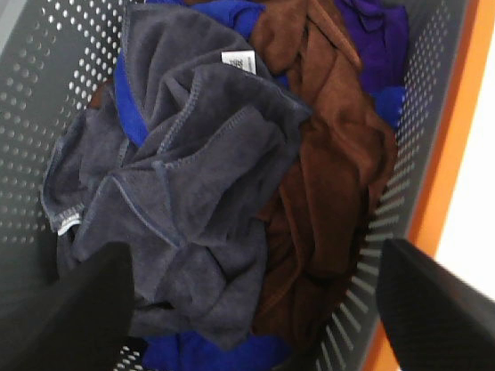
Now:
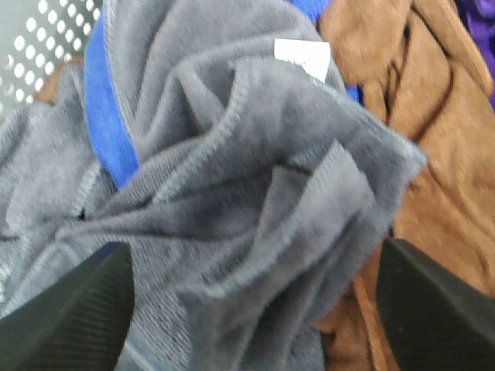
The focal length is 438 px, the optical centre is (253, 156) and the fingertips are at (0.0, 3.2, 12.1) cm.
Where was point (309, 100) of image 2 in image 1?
[243, 85]
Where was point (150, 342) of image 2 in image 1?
[159, 222]
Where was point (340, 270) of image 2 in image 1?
[267, 180]
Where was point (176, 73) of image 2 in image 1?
[163, 79]
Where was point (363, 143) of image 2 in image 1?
[275, 106]
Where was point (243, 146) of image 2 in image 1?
[203, 115]
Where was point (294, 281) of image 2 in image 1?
[234, 183]
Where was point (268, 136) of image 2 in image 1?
[220, 108]
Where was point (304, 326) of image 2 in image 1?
[250, 214]
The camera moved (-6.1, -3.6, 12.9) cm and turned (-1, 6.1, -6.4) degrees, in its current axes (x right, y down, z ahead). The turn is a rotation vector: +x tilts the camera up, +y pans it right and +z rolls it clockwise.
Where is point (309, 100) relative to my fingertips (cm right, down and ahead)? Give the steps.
Same point in image 1: (243, 85)
Lens distortion: small
Without the rotation = (243, 85) rotated by (1, -6.1, 6.4) degrees = (205, 73)
Parallax in x = 205 - 309 = -104 px
Pixels from centre = 205 - 253 = -48 px
Depth = (focal length × move right - pixels from centre × move ahead) / parallax = (438 × (-6.1) - (-48) × 12.9) / (-104) = (-2671.8 - (-619.2)) / (-104) = -2052.6 / (-104) = 19.7 cm
Right of the camera = (x - centre x) × depth / focal length = (309 - 253) × 19.7 / 438 = 2.5 cm
Down from the camera = (y - centre y) × depth / focal length = (100 - 156) × 19.7 / 438 = -2.5 cm
From the fingertips = (right, down, depth) - fingertips = (2.5, -2.5, 19.7) - (0.0, 3.2, 12.1) = (2.5, -5.7, 7.6) cm
Between the fingers? no
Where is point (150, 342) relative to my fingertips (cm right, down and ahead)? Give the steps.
Same point in image 1: (159, 222)
Lens distortion: small
Without the rotation = (159, 222) rotated by (1, -6.1, 6.4) degrees = (103, 202)
Parallax in y = 202 - 342 = -140 px
Pixels from centre = 202 - 156 = 46 px
Depth = (focal length × move down - pixels from centre × move ahead) / parallax = (438 × (-3.6) - 46 × 12.9) / (-140) = (-1576.8 - 593.4) / (-140) = -2170.2 / (-140) = 15.5 cm
Right of the camera = (x - centre x) × depth / focal length = (150 - 253) × 15.5 / 438 = -3.6 cm
Down from the camera = (y - centre y) × depth / focal length = (342 - 156) × 15.5 / 438 = 6.6 cm
From the fingertips = (right, down, depth) - fingertips = (-3.6, 6.6, 15.5) - (0.0, 3.2, 12.1) = (-3.6, 3.4, 3.4) cm
Between the fingers? no
